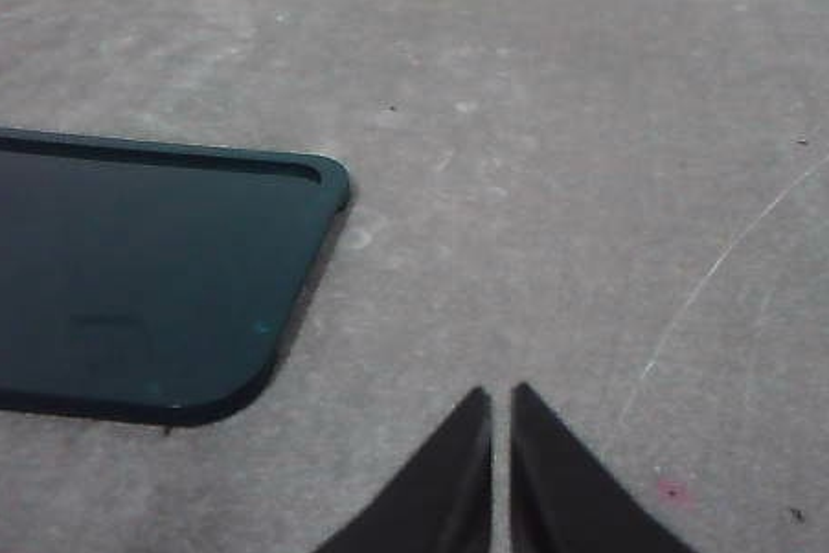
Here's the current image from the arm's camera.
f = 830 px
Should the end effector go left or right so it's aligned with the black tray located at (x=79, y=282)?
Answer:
left
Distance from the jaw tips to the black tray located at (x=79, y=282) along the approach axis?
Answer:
18.0 cm
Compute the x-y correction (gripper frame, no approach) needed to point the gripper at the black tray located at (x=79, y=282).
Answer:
left by 15.8 cm, down by 6.5 cm
